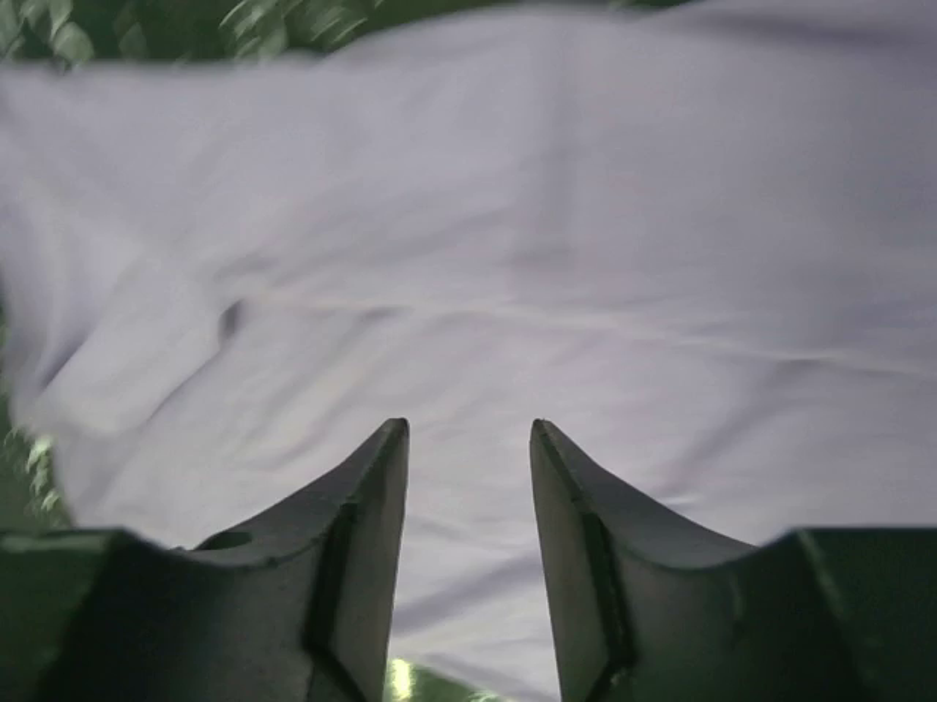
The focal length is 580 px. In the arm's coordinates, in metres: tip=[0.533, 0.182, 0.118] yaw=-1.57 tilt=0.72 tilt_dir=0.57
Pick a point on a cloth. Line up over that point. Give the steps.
Cloth: pixel (646, 234)
Going straight down, the gripper lands at: (574, 341)
Gap right in the picture ≈ 0.026 m
Gap up in the picture ≈ 0.044 m
Picture right, in the arm's axes = (cos(yaw), sin(yaw)) = (cos(-1.57), sin(-1.57)) = (0.001, -1.000)
Picture up, in the arm's axes = (-sin(yaw), cos(yaw)) = (1.000, 0.001)
Move = gap right × picture right + gap up × picture up = 0.026 × (0.001, -1.000) + 0.044 × (1.000, 0.001) = (0.044, -0.026) m
New position = tip + move = (0.533, 0.182) + (0.044, -0.026) = (0.577, 0.156) m
Distance to move = √(0.044² + (-0.026)²) = 0.051 m
Already lined up (within 0.02 m)? 0.051 ≥ 0.02, so no
